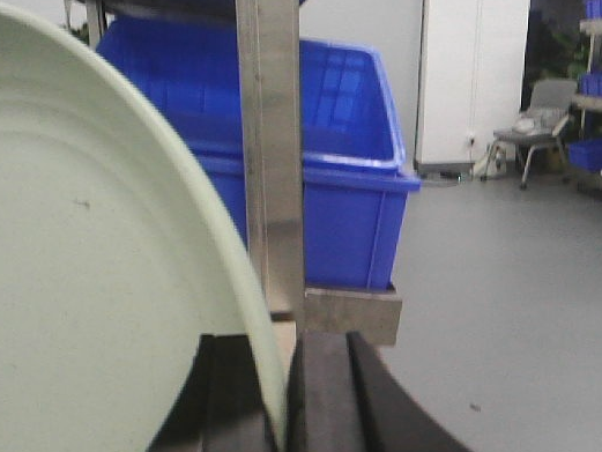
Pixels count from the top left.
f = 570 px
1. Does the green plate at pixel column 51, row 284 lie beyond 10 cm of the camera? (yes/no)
yes
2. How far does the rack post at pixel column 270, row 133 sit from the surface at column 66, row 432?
48.4 cm
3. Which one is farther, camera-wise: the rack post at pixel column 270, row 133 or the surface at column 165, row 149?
the rack post at pixel column 270, row 133
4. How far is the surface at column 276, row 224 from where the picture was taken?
64.0 cm
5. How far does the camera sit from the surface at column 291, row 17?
52.5 cm
